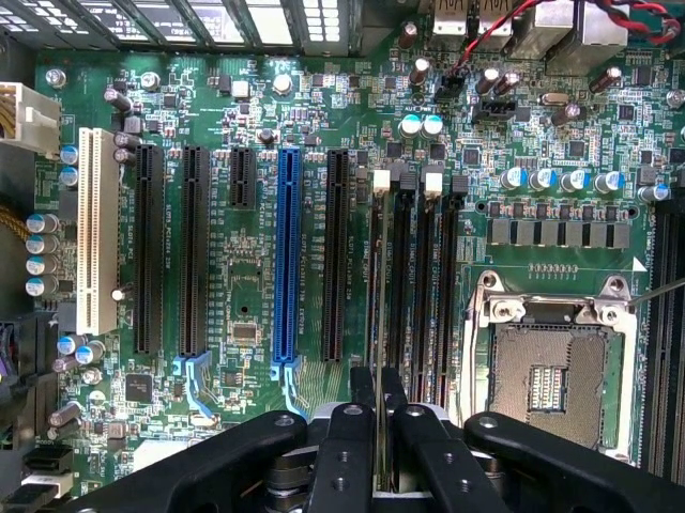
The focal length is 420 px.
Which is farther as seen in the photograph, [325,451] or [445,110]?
[445,110]

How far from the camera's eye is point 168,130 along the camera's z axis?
0.18m

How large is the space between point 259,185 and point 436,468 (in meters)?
0.14

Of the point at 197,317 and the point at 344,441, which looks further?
the point at 197,317

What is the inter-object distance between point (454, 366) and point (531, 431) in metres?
0.09

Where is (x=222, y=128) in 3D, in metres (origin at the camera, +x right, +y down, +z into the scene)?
(-0.053, -0.059, 0.185)

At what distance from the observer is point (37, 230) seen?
17.9 centimetres

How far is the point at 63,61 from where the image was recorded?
0.18 meters

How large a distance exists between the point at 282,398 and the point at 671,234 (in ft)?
0.61

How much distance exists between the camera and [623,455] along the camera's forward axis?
7.33 inches

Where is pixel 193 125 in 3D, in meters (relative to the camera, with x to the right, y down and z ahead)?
(-0.066, -0.060, 0.185)

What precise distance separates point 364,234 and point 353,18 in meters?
0.08

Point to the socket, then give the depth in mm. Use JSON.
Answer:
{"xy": [551, 369], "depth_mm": 185}

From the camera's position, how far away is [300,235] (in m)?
0.19

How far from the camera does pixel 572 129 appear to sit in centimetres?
18.3

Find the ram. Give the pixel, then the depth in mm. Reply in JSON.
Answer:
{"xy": [380, 300], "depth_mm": 178}

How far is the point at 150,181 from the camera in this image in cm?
17.8

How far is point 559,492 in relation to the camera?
0.09m
